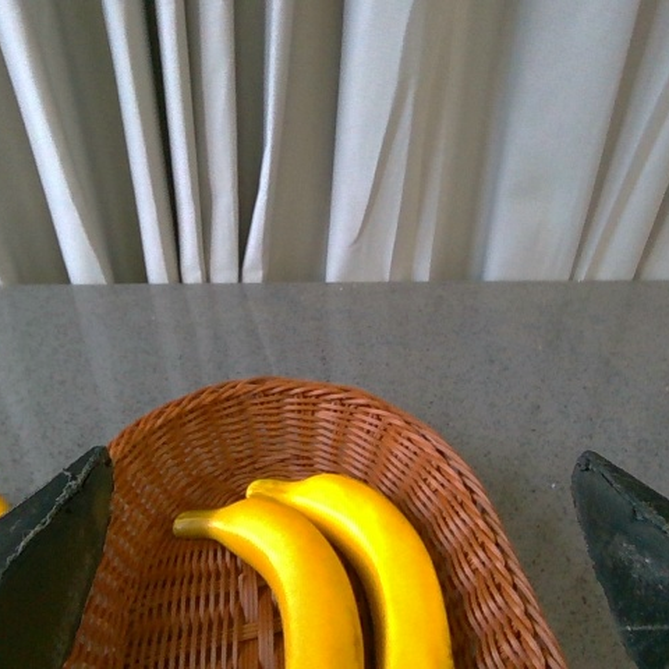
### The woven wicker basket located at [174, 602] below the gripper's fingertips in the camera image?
yes

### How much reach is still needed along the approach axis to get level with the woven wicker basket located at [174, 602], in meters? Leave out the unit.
0.122

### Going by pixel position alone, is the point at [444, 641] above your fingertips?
no

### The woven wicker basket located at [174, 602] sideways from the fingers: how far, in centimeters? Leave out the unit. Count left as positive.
+7.8

